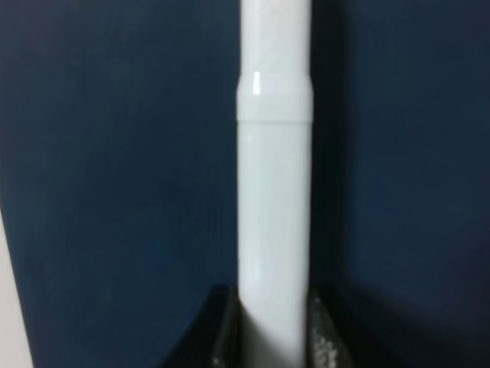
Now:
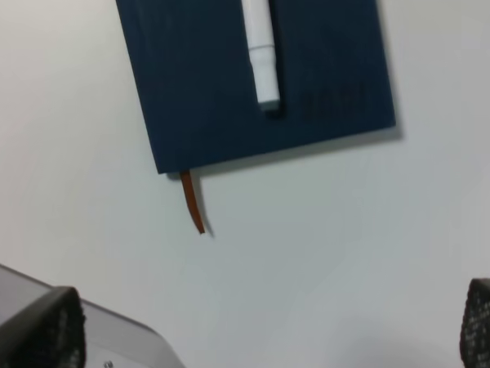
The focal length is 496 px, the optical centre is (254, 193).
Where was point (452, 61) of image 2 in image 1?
out of view
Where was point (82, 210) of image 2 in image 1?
out of view
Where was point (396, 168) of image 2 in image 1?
out of view
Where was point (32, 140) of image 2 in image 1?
out of view
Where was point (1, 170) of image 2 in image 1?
out of view
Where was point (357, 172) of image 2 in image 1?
out of view
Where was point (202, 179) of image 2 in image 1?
out of view
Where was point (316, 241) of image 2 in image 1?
out of view
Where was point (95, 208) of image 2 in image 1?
out of view
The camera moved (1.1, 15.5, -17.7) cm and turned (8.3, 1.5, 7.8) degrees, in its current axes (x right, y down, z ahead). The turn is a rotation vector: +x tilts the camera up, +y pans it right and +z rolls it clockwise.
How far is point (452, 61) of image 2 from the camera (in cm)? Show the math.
Same point in image 1: out of view, so can't triangulate
Estimated depth ~ 33.5 cm
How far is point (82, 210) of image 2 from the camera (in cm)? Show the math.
Same point in image 1: out of view, so can't triangulate
Estimated depth ~ 34.9 cm
